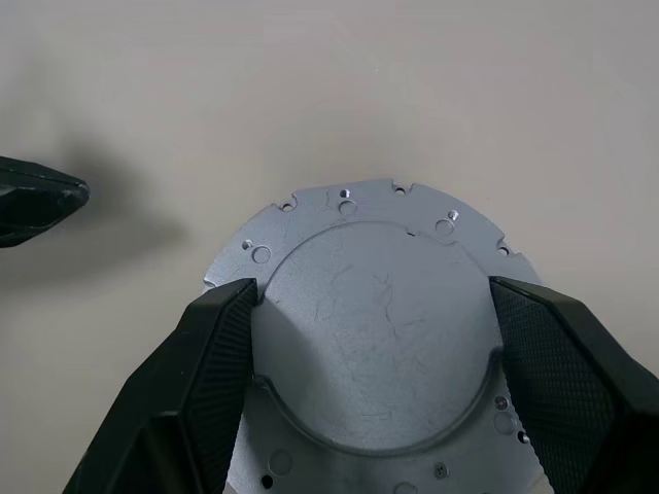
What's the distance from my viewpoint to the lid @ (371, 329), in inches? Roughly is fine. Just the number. 4
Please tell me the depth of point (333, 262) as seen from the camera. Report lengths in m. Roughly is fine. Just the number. 0.10
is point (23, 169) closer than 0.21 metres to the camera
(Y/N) Y
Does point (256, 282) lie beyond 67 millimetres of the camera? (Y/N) Y
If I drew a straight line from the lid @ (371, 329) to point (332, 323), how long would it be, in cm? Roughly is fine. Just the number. 1
